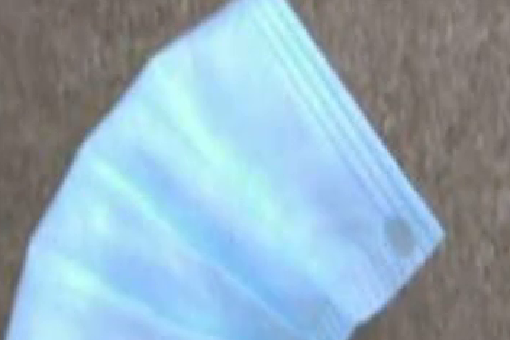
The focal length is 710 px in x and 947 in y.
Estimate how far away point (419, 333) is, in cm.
20.9
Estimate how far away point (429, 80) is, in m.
0.227
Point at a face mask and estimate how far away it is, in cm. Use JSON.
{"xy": [233, 222], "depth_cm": 19.7}
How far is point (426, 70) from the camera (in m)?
0.227
